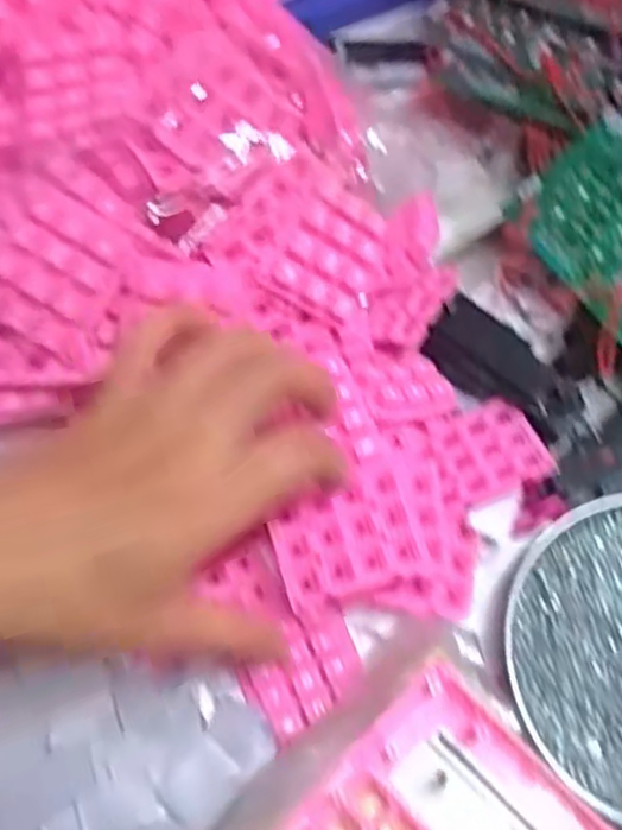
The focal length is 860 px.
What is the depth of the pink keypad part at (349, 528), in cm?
35.9
